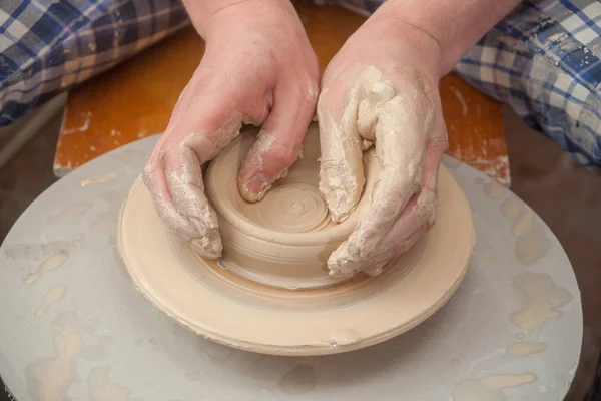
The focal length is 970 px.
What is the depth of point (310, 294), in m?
0.68
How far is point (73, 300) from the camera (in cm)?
73.5
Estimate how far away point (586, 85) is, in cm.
83.0
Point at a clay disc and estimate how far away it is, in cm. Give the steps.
Pixel: (292, 308)
Endpoints: (136, 284), (458, 284)
Size in pixels = 458 − 136 = 322 px
Actual size ≈ 22.5 cm
Distance from the camera = focal length × actual size ÷ size in pixels = 970 × 22.5 ÷ 322 = 67.8 cm
